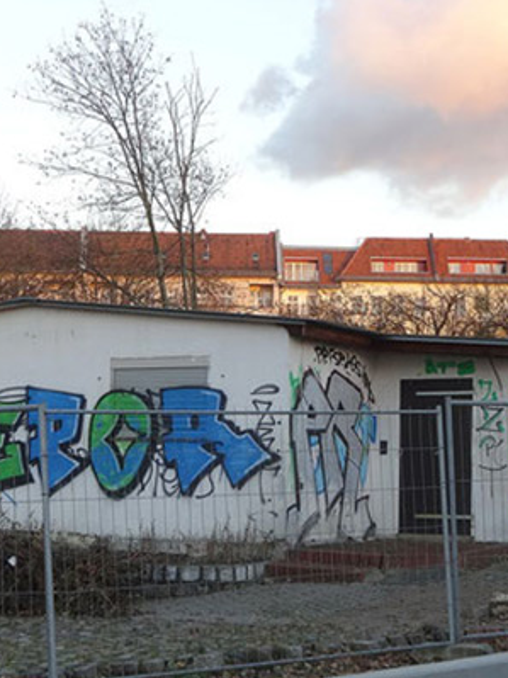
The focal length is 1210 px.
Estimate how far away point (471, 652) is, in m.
9.07
